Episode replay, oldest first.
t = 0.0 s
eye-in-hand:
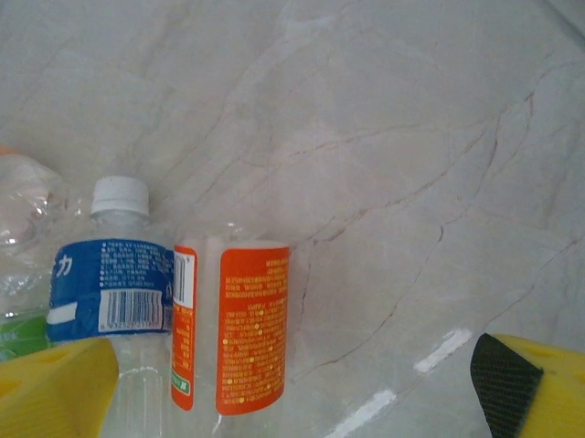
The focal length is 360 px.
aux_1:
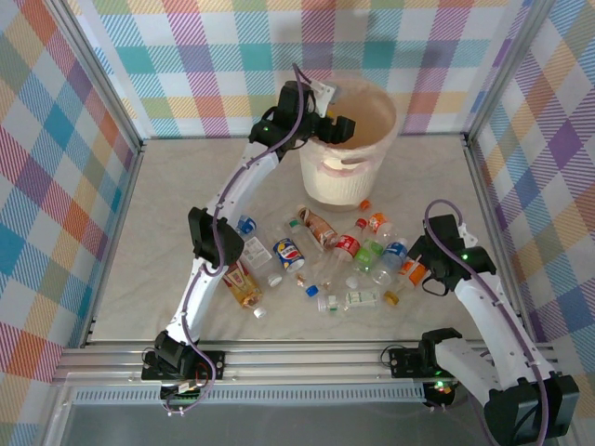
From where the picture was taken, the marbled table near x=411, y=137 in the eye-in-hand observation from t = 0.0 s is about 216 millimetres away.
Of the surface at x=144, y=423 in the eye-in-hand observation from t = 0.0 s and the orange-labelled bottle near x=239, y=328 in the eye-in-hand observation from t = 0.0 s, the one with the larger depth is the surface at x=144, y=423 in the eye-in-hand observation from t = 0.0 s.
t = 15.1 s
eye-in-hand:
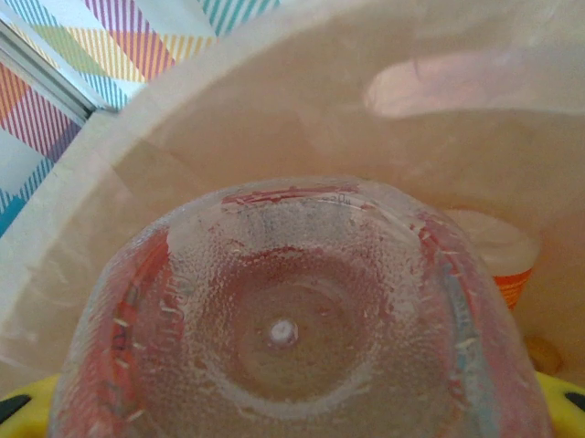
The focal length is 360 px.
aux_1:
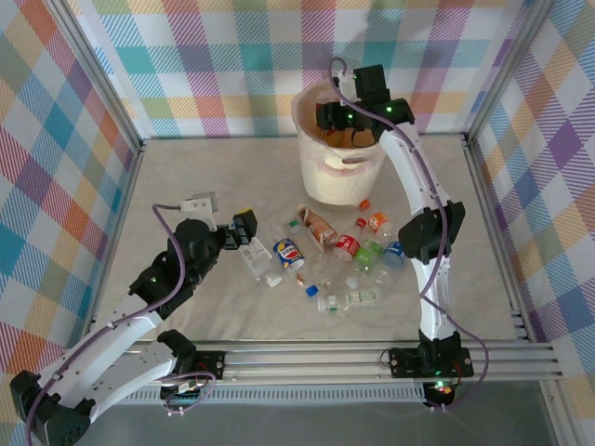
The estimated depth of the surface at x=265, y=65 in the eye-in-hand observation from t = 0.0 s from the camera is 228 millimetres.
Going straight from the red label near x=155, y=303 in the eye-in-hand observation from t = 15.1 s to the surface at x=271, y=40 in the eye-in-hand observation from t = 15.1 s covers 90 millimetres.
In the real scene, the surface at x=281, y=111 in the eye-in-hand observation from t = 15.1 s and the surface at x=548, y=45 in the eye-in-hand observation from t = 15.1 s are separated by 87 millimetres, point to point.
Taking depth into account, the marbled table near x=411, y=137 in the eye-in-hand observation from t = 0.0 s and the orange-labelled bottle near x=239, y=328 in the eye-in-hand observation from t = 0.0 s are 148 millimetres apart.
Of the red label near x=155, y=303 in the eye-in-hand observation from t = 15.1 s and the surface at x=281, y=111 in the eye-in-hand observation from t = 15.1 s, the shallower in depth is the red label near x=155, y=303 in the eye-in-hand observation from t = 15.1 s.
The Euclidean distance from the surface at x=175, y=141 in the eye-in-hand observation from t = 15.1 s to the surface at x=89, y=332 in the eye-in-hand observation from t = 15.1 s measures 72 millimetres.
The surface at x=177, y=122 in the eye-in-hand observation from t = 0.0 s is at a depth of 231 millimetres.
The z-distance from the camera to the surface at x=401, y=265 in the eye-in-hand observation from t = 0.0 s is 211 millimetres.
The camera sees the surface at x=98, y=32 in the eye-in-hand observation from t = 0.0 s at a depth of 241 millimetres.
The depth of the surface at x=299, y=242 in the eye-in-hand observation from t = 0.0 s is 218 millimetres.
